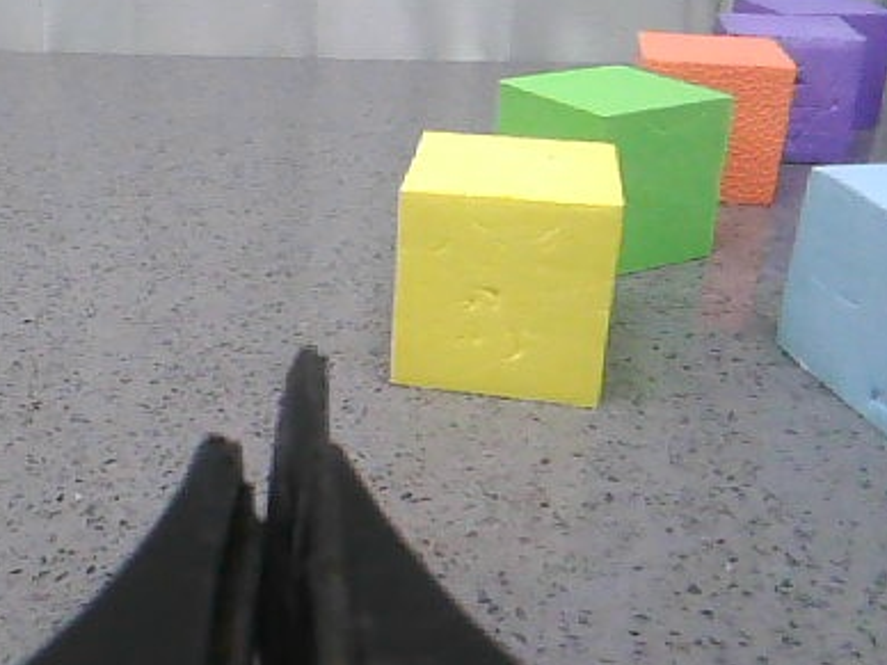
<question>Which thirds line could the big orange cube at (746, 67) reach without crossing the centre of the frame: left or right?
A. left B. right</question>
<answer>B</answer>
<question>With y measured downward from the top of the image, whose center has the higher y number, the yellow cube at (506, 220) or the big orange cube at (746, 67)?
A. the yellow cube B. the big orange cube</question>
<answer>A</answer>
<question>On a slide of this picture viewed from its printed side, which way from the yellow cube at (506, 220) is the big orange cube at (746, 67), right or left?
A. left B. right</question>
<answer>B</answer>
<question>Rotating the picture 90 degrees counterclockwise, which would sit farther right, the big orange cube at (746, 67) or the yellow cube at (506, 220)?
A. the big orange cube B. the yellow cube</question>
<answer>B</answer>
